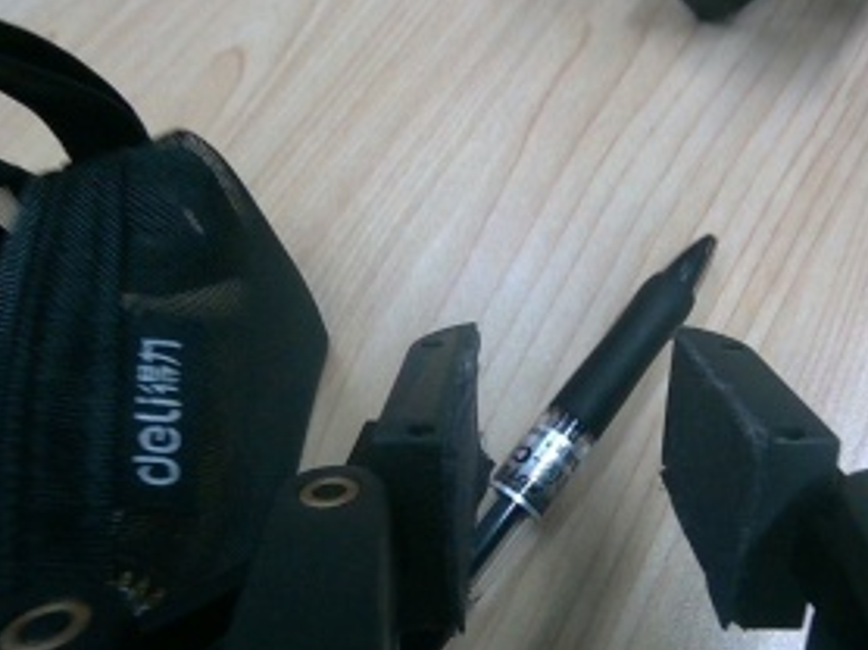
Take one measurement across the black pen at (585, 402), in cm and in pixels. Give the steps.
True size ≈ 1.1 cm
Opposite edges: (565, 386), (609, 421)
Size in the image = √((609 − 565)² + (421 − 386)²) = 56 px
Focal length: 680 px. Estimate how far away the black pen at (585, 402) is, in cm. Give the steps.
Distance from the camera = focal length × true size ÷ size in the image = 680 × 1.1 ÷ 56 = 13.4 cm
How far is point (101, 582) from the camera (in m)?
0.059
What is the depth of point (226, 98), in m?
0.194
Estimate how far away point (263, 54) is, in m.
0.201
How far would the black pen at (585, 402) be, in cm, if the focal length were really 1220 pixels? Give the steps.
Distance from the camera = focal length × true size ÷ size in the image = 1220 × 1.1 ÷ 56 = 24.0 cm
